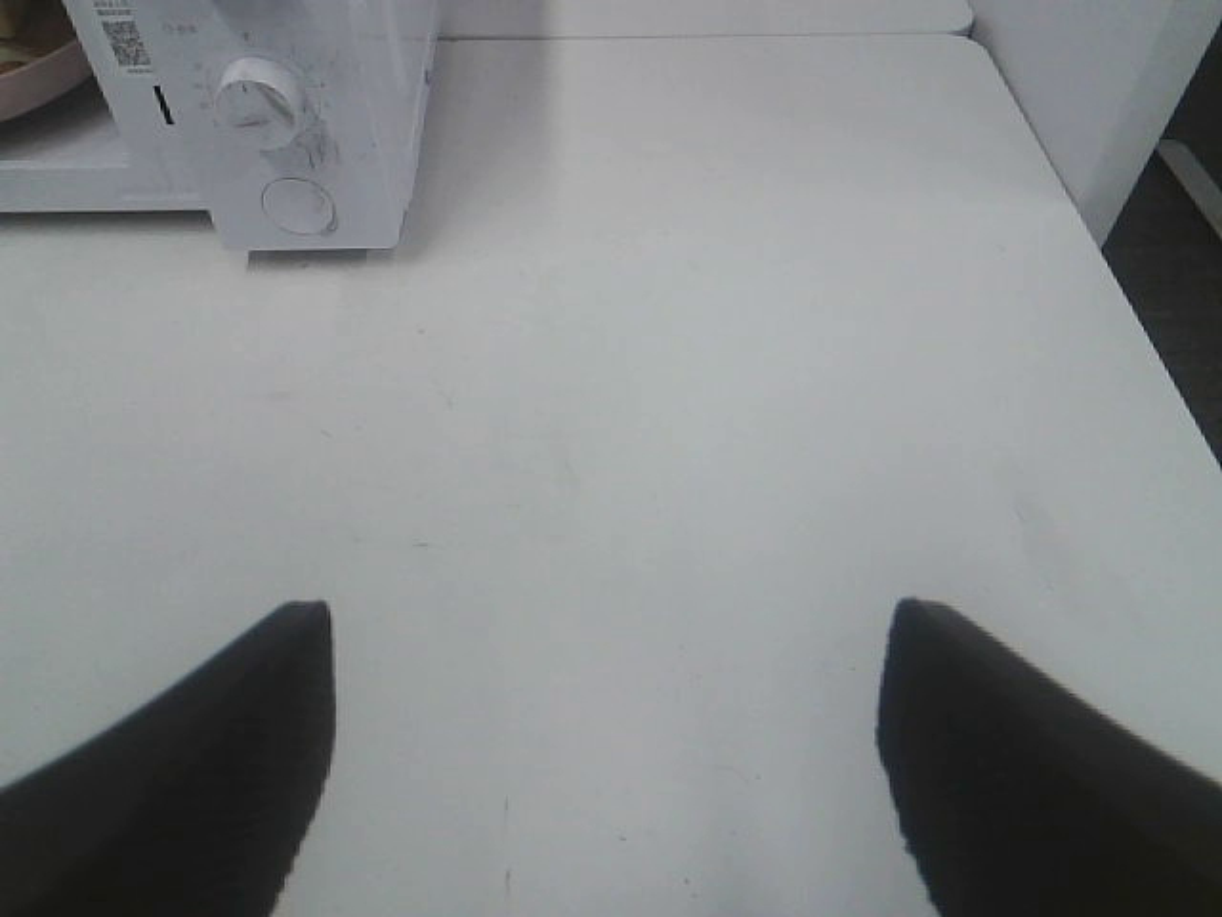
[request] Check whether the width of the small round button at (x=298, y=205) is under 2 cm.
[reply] no
